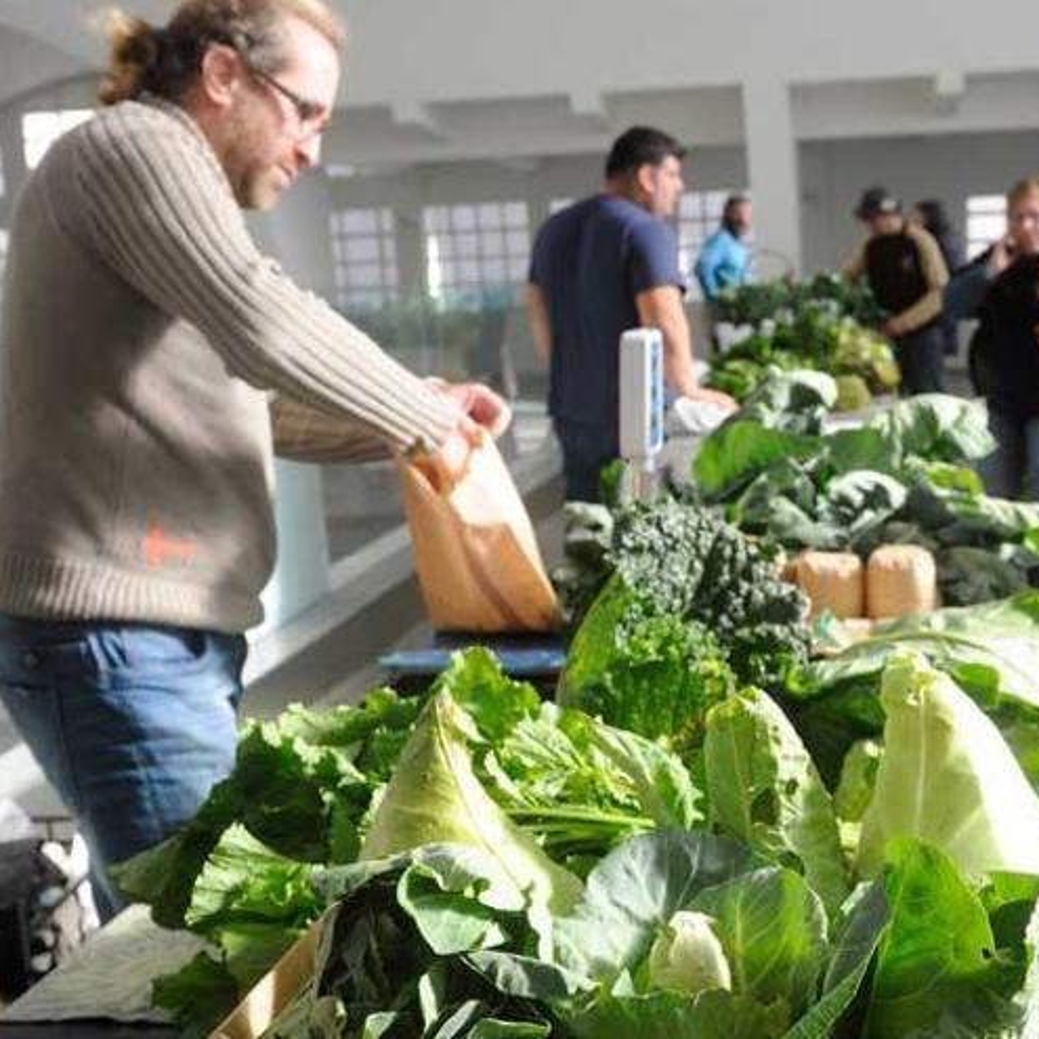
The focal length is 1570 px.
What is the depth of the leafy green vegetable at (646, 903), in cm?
102.6
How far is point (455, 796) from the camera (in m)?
1.112
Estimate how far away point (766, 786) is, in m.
1.205
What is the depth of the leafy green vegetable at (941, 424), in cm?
338.9
